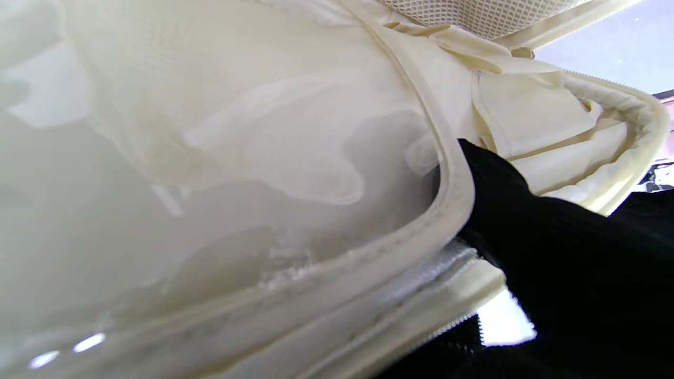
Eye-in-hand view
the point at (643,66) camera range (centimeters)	47
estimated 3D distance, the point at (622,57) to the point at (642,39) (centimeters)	6
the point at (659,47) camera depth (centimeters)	40
